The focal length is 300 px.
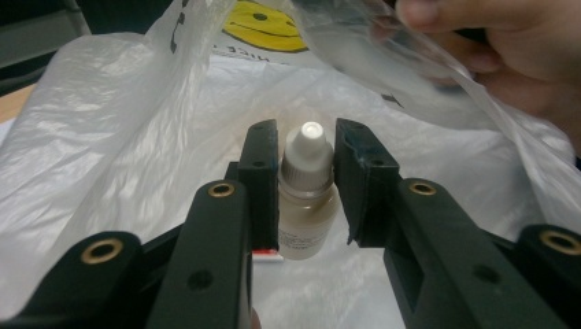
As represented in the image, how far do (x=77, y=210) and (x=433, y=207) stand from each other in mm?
275

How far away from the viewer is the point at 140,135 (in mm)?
292

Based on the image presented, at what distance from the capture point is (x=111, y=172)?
10.55 inches

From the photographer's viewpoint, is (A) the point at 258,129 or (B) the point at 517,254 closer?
(B) the point at 517,254

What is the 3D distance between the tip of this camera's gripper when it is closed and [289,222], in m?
0.036

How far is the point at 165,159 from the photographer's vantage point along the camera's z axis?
28.1 centimetres

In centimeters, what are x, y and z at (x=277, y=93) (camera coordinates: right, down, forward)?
(-1.6, -8.7, 36.3)

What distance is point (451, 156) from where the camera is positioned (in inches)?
11.56

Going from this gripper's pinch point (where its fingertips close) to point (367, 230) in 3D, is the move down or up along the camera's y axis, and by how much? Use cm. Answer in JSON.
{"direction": "down", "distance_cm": 2.4}

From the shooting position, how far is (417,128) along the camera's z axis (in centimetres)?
31.7

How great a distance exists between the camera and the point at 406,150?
29.7cm

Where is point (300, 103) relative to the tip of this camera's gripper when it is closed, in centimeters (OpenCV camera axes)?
(0.7, -6.8, 24.3)

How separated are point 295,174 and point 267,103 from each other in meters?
0.250

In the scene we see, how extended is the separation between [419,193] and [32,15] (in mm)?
1827

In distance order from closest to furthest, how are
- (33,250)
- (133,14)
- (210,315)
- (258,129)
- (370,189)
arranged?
(210,315) → (370,189) → (258,129) → (33,250) → (133,14)

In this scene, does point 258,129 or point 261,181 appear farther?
point 258,129

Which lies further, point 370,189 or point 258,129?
point 258,129

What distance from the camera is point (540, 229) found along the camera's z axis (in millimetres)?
66

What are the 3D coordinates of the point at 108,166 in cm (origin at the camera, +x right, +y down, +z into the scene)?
(-16.7, 0.1, 27.1)

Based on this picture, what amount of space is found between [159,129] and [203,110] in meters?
0.053

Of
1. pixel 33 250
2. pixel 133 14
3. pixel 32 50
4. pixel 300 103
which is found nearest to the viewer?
pixel 33 250

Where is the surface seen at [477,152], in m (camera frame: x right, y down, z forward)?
(0.189, -0.012, 0.299)

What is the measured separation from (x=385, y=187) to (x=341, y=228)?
6.52 inches

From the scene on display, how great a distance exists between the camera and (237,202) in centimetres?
7.2

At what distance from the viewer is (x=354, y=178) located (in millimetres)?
91

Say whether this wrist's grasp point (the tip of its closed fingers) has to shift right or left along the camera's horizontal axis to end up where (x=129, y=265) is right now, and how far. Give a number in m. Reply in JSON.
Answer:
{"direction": "left", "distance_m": 0.036}

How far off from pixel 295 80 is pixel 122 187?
238 millimetres
